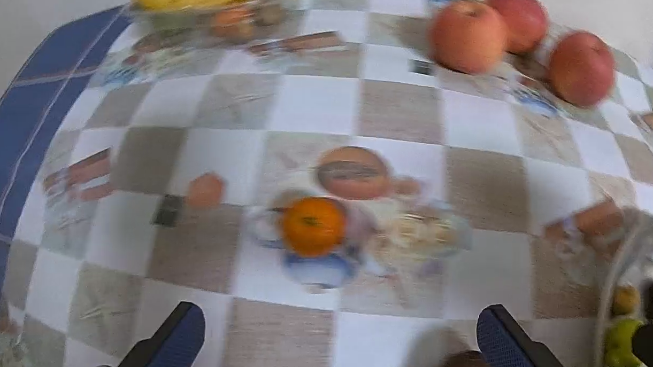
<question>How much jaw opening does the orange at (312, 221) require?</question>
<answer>Roughly 3.7 centimeters.</answer>
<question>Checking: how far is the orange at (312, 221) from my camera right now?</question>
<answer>Roughly 18.7 centimeters.</answer>
